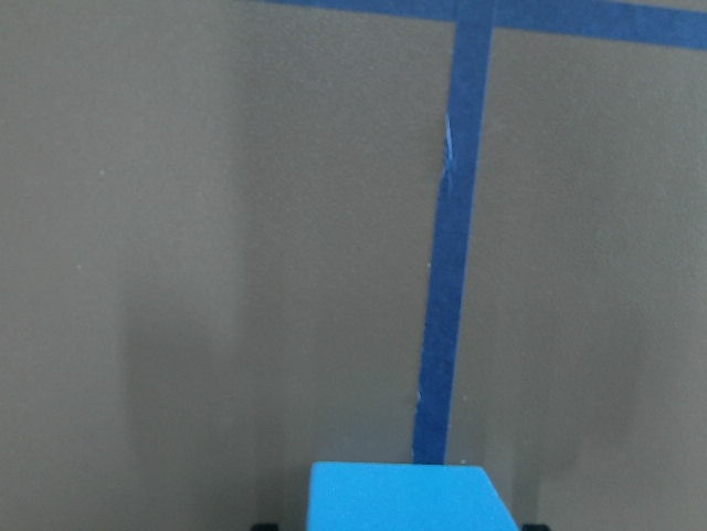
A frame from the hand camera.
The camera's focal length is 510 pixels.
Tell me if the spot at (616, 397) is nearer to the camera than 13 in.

yes

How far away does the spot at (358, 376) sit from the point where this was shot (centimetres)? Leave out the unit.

14.8

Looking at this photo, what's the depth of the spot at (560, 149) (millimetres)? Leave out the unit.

144

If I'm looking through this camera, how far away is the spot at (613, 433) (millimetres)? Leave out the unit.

154

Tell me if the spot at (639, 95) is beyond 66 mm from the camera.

yes

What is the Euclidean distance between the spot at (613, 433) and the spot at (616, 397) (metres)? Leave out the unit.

0.011

